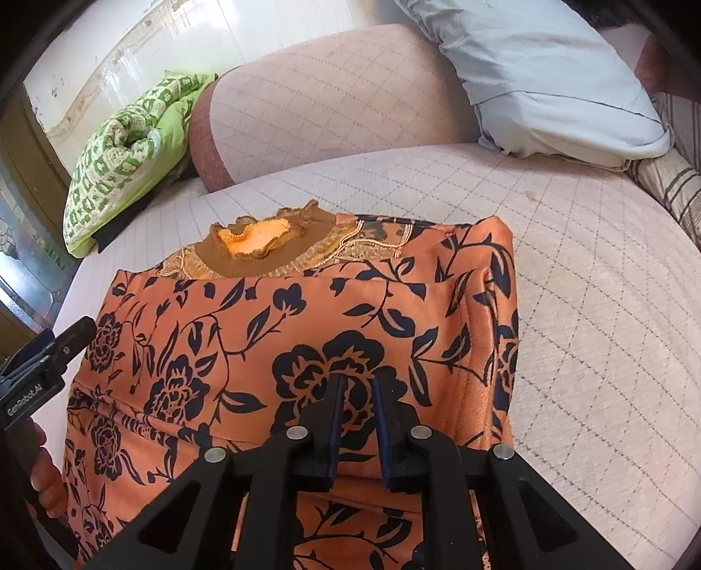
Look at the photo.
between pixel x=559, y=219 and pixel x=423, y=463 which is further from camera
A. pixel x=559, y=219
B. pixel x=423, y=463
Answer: A
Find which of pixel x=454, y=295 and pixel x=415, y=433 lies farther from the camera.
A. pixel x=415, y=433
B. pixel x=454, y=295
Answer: B
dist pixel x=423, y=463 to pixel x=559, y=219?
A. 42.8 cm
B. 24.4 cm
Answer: B
